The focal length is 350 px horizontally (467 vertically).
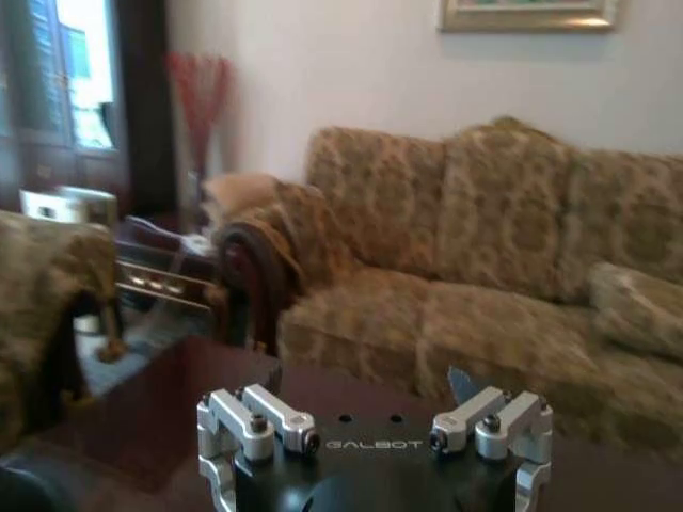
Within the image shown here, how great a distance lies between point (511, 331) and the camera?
1.21 meters

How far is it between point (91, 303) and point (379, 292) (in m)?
1.02

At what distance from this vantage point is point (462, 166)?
1683mm

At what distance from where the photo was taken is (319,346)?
128.8cm

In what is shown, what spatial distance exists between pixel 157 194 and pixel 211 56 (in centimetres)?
81.3

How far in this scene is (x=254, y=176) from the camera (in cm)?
205.0

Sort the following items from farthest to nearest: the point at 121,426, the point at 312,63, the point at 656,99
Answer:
the point at 312,63 → the point at 656,99 → the point at 121,426

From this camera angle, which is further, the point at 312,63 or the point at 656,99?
the point at 312,63

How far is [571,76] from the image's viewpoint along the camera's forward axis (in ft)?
5.64

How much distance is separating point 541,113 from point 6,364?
225.3 centimetres

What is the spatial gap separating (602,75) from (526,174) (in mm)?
579

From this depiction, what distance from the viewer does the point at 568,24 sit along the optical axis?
167.7 centimetres

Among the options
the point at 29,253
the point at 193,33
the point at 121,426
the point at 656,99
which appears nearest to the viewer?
the point at 121,426

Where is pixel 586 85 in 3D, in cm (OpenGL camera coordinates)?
(119.8, 65.8, -170.6)

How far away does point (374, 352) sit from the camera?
48.16 inches

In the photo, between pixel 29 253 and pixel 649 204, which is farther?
pixel 649 204

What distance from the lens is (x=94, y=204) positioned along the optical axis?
1959 mm

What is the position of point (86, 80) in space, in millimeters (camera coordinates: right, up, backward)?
(-1654, 873, -2197)

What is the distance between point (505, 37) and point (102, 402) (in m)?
2.04

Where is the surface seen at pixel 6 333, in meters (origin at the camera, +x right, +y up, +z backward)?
(-0.960, -0.151, -0.975)

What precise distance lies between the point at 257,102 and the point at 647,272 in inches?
85.84

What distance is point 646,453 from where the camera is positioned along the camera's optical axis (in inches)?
38.84

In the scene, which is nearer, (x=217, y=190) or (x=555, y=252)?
(x=555, y=252)
